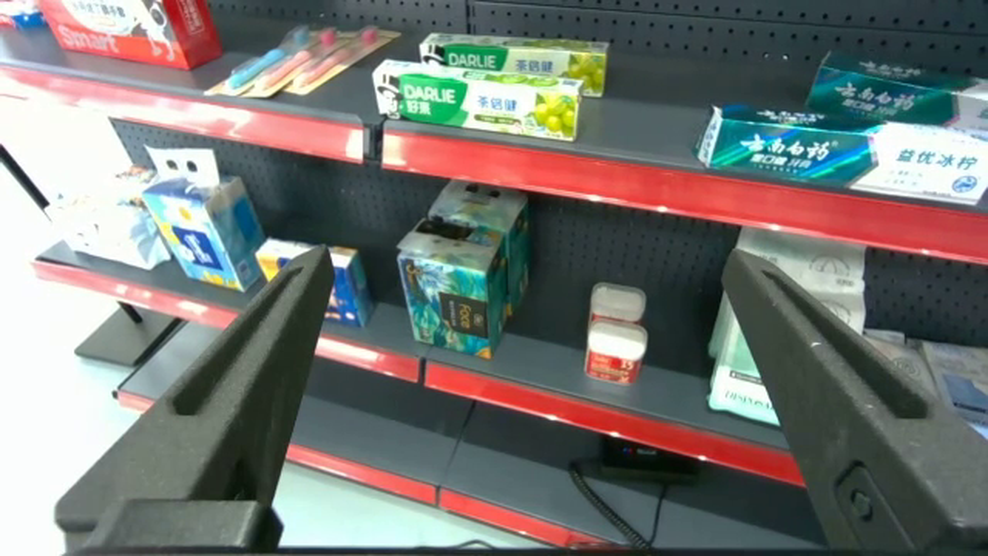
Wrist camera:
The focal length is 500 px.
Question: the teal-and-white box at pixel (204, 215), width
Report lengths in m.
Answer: 0.151 m

